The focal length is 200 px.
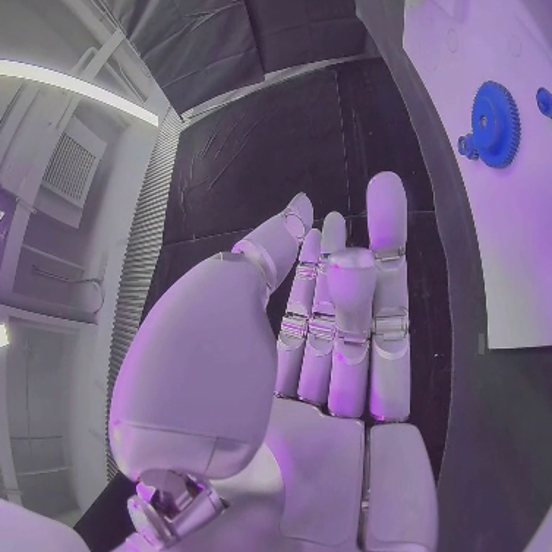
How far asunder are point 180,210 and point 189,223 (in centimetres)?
12.8

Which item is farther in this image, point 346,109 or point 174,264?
point 174,264

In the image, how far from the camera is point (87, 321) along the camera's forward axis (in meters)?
1.220

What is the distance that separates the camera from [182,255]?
3.226 ft

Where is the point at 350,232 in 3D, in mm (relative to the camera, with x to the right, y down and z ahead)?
(271, -127, 689)

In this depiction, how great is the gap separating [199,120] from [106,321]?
1.385 m

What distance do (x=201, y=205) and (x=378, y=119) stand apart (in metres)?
0.941

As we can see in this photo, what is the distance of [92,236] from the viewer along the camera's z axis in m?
1.445

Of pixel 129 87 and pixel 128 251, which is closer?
pixel 128 251

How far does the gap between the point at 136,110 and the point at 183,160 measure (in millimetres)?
788

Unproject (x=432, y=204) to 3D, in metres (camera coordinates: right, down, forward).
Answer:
(0.579, -0.212, 0.592)

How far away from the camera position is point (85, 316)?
48.82 inches

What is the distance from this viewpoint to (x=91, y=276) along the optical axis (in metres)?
1.318

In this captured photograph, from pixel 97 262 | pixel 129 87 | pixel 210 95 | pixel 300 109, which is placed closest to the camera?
pixel 300 109

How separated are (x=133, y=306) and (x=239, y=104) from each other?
1232 millimetres

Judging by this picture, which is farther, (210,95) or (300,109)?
(210,95)

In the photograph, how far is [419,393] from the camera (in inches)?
19.87

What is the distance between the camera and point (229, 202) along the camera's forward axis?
0.934m

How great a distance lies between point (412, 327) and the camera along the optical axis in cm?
55.6

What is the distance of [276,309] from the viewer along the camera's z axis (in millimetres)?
735

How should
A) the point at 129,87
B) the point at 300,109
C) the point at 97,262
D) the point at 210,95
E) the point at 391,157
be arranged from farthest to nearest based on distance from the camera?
the point at 129,87, the point at 97,262, the point at 210,95, the point at 300,109, the point at 391,157

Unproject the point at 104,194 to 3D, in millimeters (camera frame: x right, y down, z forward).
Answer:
(-1805, -722, 1560)

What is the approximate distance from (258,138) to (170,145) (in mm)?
849
